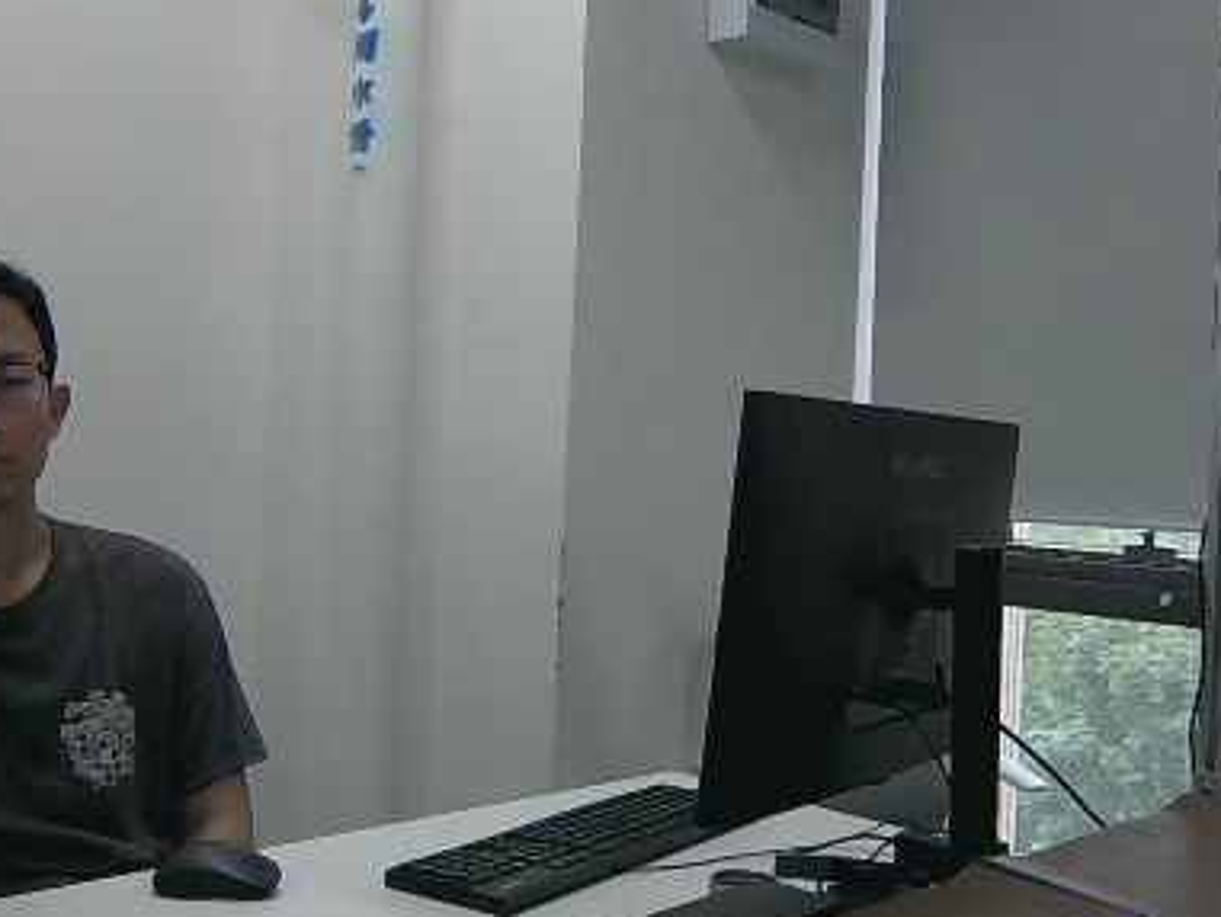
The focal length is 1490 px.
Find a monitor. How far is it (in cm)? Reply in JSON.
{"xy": [857, 495], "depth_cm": 118.0}
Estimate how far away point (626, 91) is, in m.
2.503
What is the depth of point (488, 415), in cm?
252.7
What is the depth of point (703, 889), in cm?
133.9
